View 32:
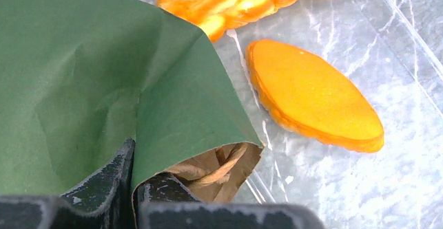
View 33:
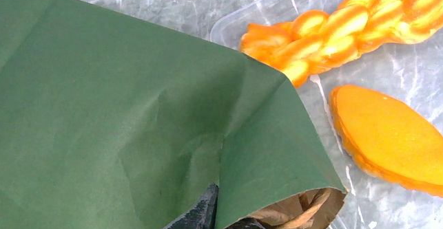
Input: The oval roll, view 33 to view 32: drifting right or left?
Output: left
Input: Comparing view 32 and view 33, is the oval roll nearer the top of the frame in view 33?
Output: no
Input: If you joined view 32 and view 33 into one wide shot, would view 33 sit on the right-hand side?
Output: no
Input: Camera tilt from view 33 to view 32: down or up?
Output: down
